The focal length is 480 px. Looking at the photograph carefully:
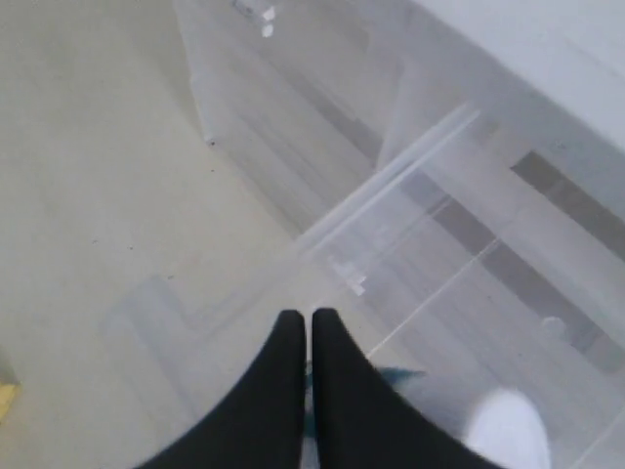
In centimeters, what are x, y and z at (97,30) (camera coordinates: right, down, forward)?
(-20.3, -17.3, 46.0)

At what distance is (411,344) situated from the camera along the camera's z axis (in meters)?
0.318

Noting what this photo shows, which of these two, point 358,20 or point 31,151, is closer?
point 358,20

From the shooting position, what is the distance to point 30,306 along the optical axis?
1.081ft

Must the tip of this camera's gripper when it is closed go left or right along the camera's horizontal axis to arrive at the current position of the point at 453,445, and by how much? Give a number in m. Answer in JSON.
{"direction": "right", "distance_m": 0.020}

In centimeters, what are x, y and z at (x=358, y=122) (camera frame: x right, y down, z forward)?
(2.0, -3.9, 20.7)

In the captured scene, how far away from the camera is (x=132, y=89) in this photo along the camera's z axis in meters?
0.426

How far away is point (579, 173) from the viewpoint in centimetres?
12.4

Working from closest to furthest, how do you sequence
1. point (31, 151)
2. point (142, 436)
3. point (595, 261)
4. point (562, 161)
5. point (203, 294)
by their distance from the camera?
point (562, 161), point (595, 261), point (142, 436), point (203, 294), point (31, 151)

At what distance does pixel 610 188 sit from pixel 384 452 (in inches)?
3.69

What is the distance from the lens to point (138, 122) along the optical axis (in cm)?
40.8

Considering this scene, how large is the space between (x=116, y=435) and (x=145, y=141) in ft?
0.727

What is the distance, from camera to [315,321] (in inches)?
4.28

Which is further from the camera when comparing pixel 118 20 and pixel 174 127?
pixel 118 20

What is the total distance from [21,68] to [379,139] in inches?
15.07

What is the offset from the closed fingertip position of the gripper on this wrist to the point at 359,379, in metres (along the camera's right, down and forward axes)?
(0.009, -0.003, -0.036)

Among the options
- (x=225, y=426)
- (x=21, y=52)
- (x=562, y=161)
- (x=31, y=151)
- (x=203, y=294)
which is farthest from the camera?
(x=21, y=52)

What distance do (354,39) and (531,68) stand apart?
0.069m

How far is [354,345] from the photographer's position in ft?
0.313

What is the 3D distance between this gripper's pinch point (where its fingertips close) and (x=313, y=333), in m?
0.019

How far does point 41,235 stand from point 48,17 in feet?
0.792

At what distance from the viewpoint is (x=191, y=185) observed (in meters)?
0.379

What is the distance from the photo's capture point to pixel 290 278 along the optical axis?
0.344 meters

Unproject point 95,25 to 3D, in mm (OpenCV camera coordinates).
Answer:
(-206, -179, 463)

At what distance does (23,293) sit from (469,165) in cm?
31.0

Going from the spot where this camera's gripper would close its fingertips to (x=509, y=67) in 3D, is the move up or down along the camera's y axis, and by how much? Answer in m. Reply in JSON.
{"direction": "up", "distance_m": 0.069}

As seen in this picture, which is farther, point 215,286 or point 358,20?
point 215,286
